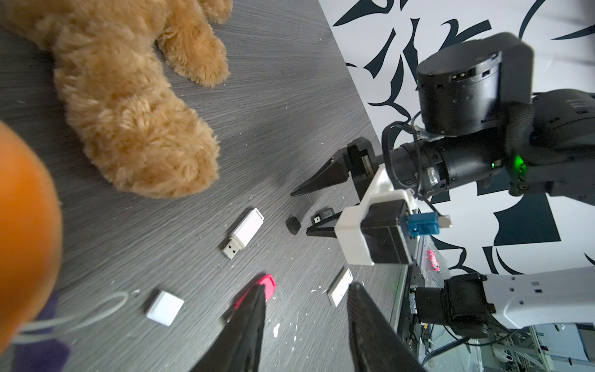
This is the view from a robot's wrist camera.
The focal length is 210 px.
**Question:** Suppose a sheet of paper hides the photo's left half. Would most of the teddy bear be hidden?
**Answer:** yes

**Question:** In which direction, rightward or leftward from the camera, would a sideways sweep of the teddy bear bring it into contact with the white usb drive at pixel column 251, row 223?
**Answer:** rightward

**Question:** Which direction, left or right, would a camera pan that heads away from the small white cap at pixel column 164, row 309?
**Answer:** right

**Question:** Raising the minimum range of a depth filter until one of the small white cap at pixel column 164, row 309 or the white usb drive is dropped, which goes first?
**Answer:** the small white cap

**Question:** Consider two claims. First: the teddy bear is farther from the lens than the white usb drive. Second: the white usb drive is farther from the lens than the teddy bear. Which one is correct, the first claim or the second claim?
**Answer:** the second claim

